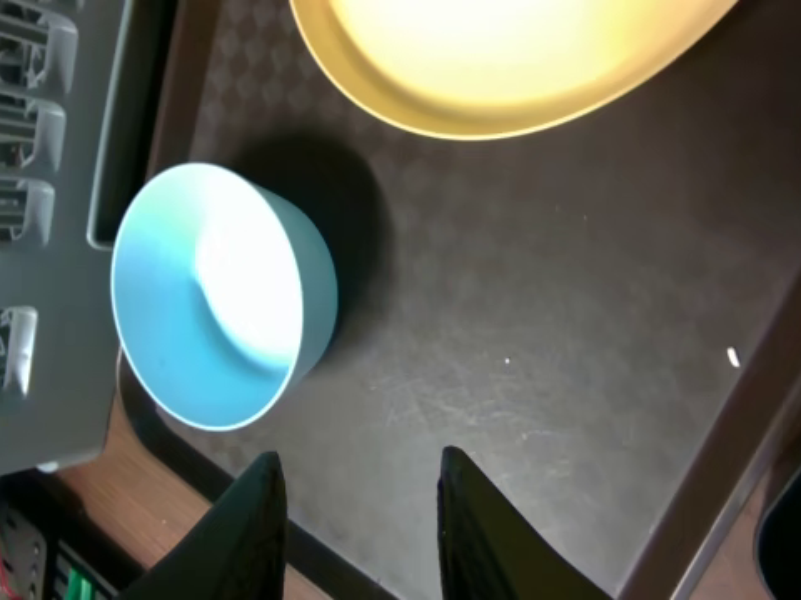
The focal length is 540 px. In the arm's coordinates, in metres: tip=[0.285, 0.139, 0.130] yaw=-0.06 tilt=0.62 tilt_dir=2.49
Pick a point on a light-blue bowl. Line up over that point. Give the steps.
Light-blue bowl: at (224, 277)
Going straight down, the gripper lands at: (531, 357)
Error right in the image ≈ -0.162 m
Error up in the image ≈ 0.025 m
Image right, in the arm's axes = (cos(yaw), sin(yaw)) = (cos(-0.06), sin(-0.06)) = (0.998, -0.060)
Image up, in the arm's axes = (-sin(yaw), cos(yaw)) = (0.060, 0.998)
Move = error right × image right + error up × image up = -0.162 × (0.998, -0.060) + 0.025 × (0.060, 0.998) = (-0.160, 0.035) m
Goal = tip + move = (0.285, 0.139) + (-0.160, 0.035) = (0.125, 0.174) m
Distance to move = √((-0.160)² + 0.035²) = 0.164 m
Lined up already (within 0.02 m)? 0.164 ≥ 0.02, so no
